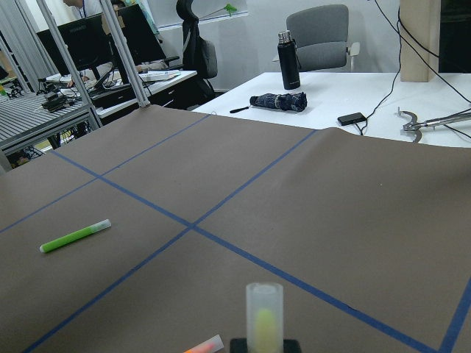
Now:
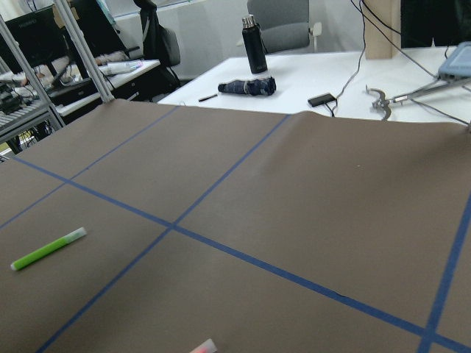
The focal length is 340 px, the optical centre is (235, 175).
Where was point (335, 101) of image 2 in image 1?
[365, 121]
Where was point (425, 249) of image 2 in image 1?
[443, 271]
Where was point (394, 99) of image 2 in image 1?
[426, 123]
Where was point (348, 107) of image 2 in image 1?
[378, 127]
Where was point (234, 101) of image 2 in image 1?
[264, 114]
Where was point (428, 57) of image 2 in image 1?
[466, 83]
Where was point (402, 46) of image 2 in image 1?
[440, 70]
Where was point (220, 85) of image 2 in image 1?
[252, 98]
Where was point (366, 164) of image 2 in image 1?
[390, 182]
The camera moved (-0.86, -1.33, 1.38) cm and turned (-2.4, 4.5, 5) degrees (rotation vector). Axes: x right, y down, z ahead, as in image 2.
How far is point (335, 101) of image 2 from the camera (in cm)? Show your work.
In image 1: (365, 121)
Lens distortion: small
With the camera's turn undone = (365, 121) rotated by (2.4, -4.5, -5) degrees = (331, 98)
Disparity in x = 331 − 335 = -4 px, too small to triangulate
Depth by eye ≈ 101.8 cm
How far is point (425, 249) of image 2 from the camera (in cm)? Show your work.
In image 1: (443, 271)
Lens distortion: small
With the camera's turn undone = (443, 271) rotated by (2.4, -4.5, -5) degrees = (413, 236)
Disparity in y = 236 − 249 = -13 px
Pixels from centre = 236 − 175 = 61 px
Depth = (focal length × move down − pixels from centre × move ahead) ÷ disparity = (340 × (-1.33) − 61 × 1.38) ÷ (-13) = (-452.2 − 84.18) ÷ (-13) = -536.38 ÷ (-13) = 41.3 cm
